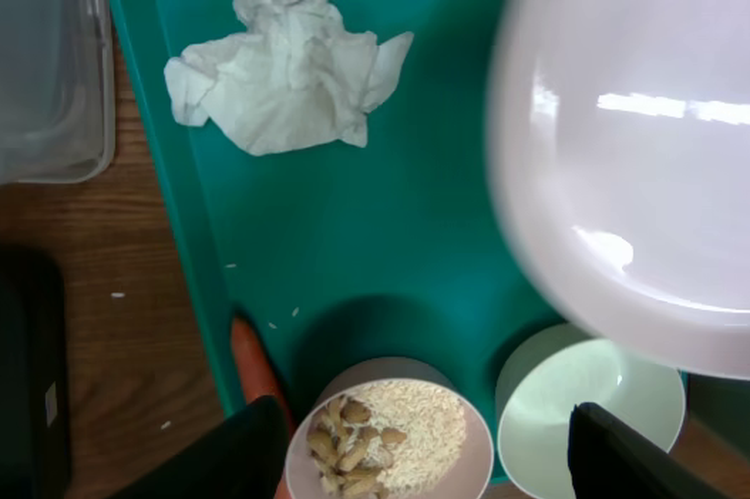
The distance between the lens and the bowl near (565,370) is 30.0 cm.
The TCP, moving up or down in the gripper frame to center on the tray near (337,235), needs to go 3.5 cm down.
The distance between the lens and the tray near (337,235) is 26.8 cm.
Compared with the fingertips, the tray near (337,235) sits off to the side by 5.3 cm to the left.
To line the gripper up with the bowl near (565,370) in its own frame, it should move 8.8 cm to the right and 12.6 cm down.
